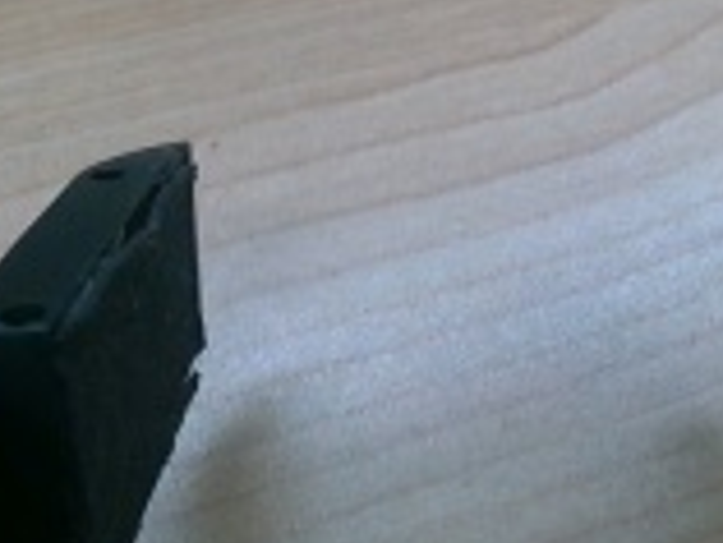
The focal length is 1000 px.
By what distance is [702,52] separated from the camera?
143 millimetres

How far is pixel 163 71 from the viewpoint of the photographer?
14.5cm

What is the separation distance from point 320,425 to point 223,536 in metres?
0.016

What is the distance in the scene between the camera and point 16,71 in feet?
0.481

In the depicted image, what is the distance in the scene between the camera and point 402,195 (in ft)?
0.440

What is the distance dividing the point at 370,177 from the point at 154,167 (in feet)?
0.158

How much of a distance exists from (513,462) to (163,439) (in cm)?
4.5

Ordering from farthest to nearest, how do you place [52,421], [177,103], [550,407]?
[177,103] → [550,407] → [52,421]

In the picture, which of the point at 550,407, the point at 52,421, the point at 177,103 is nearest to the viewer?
the point at 52,421

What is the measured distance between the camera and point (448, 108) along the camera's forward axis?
14.0cm

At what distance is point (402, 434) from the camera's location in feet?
0.391

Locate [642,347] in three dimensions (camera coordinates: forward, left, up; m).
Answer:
(0.123, -0.034, -0.009)

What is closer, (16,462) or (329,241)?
(16,462)

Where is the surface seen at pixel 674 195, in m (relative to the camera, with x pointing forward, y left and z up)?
(0.132, -0.042, 0.010)

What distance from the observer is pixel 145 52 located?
147mm

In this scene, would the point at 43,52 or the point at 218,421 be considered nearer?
the point at 218,421

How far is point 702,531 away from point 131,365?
6.7cm

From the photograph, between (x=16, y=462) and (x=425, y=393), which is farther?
(x=425, y=393)

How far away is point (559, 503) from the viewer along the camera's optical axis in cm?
11.5

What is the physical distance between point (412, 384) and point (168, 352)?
0.129ft

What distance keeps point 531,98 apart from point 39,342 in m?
0.090

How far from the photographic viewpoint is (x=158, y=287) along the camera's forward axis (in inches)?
3.44

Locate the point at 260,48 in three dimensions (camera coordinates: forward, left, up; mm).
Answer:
(147, 15, 33)
